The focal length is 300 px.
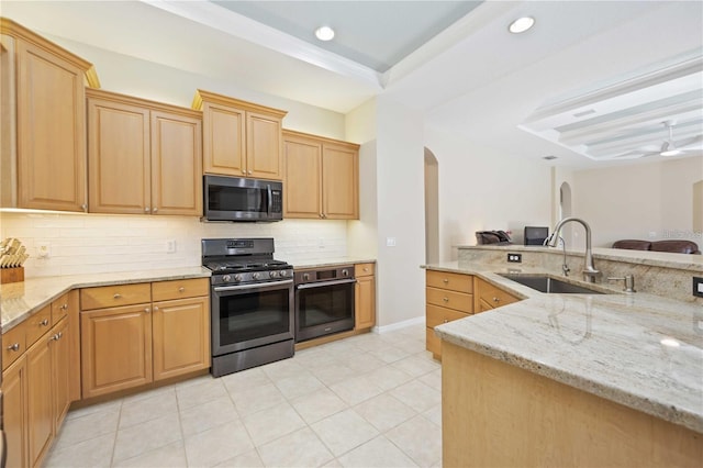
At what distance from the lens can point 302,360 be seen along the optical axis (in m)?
2.83

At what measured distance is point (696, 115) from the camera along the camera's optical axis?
4.55 metres

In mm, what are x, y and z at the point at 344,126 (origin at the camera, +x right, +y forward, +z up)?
(-96, 4043, 1443)

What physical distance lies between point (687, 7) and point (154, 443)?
4.60 metres

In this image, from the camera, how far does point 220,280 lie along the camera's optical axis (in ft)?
8.20

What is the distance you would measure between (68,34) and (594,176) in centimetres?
1075

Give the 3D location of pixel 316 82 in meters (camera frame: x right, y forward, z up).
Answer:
(-0.37, 3.18, 1.60)

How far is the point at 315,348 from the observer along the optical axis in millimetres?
3115

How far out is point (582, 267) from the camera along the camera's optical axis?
2094 millimetres

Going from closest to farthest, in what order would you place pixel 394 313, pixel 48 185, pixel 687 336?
pixel 687 336
pixel 48 185
pixel 394 313

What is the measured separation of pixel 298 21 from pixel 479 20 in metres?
1.44

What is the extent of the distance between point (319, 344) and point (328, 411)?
1169 millimetres

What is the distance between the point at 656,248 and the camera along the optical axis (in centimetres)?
695

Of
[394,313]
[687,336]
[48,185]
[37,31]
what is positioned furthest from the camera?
[394,313]

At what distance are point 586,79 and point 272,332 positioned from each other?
168 inches

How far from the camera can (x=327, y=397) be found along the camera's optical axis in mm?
2221

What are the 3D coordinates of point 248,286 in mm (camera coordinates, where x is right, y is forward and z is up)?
(-893, 2607, -453)

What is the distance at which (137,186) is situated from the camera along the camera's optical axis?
8.06ft

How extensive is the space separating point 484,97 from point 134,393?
4.66 meters

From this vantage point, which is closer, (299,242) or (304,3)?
(304,3)

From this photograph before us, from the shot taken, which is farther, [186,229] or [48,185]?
[186,229]

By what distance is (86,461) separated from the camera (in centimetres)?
161

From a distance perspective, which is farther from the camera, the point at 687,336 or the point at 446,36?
the point at 446,36
